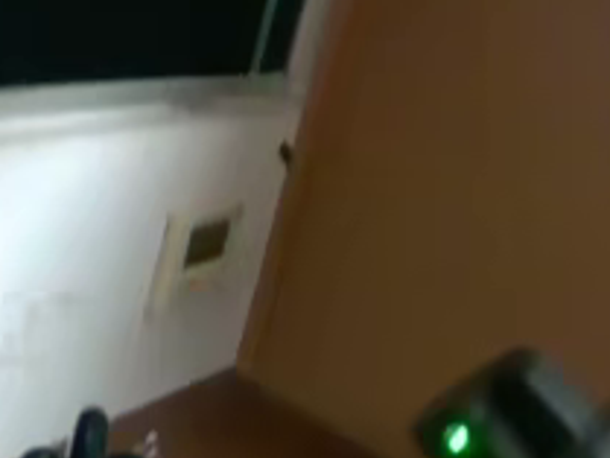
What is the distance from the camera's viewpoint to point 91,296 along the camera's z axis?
0.961m

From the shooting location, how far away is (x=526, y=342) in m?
1.098

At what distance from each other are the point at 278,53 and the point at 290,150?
11.9 cm

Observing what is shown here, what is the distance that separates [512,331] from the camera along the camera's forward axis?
1106 millimetres

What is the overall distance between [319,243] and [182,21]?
359mm

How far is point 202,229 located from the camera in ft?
3.544

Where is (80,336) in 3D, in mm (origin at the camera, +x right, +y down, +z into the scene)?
(-233, 113, 969)

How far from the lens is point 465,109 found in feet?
3.578

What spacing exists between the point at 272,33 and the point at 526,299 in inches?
16.21

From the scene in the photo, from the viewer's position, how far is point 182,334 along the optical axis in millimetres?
1146

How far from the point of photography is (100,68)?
0.907 metres

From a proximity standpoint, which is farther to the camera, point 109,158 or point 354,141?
point 354,141

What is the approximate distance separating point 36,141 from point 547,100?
0.536m

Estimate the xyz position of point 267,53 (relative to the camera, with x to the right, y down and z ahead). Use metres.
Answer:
(-0.048, -0.212, 1.152)

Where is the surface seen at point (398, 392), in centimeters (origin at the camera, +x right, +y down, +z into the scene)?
(10.3, 19.2, 118.8)

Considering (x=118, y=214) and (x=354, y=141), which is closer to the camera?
(x=118, y=214)

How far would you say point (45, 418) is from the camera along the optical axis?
3.202 feet

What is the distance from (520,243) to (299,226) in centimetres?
27.6

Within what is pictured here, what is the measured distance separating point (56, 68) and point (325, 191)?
1.438ft

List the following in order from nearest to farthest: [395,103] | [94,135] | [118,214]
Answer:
[94,135], [118,214], [395,103]

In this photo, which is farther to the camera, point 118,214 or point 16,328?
point 118,214

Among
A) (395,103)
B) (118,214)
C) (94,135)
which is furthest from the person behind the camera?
(395,103)

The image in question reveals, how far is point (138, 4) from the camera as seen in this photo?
920 mm
